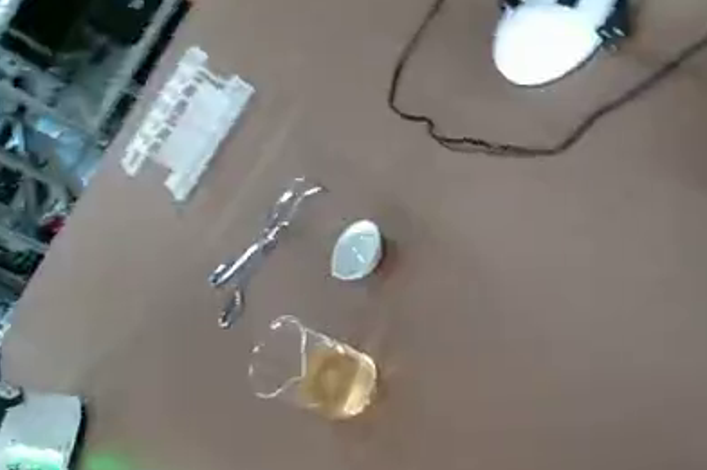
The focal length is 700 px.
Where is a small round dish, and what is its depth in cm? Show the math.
Pixel: (358, 251)
Edges: (353, 280), (362, 221)
Apparent size = √((362 - 353)² + (280 - 221)²) = 60 px
Physical size ≈ 6.4 cm
Depth = focal length × physical size / apparent size = 700 × 6.4 / 60 = 74.7 cm
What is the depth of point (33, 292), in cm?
156.0
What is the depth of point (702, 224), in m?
0.500
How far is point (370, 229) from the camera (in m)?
0.726
